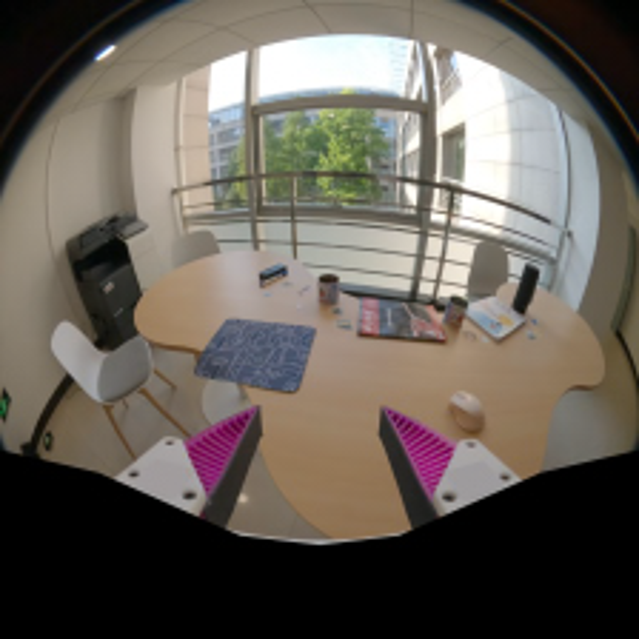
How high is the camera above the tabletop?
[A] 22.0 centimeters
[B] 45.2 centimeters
[B] 45.2 centimeters
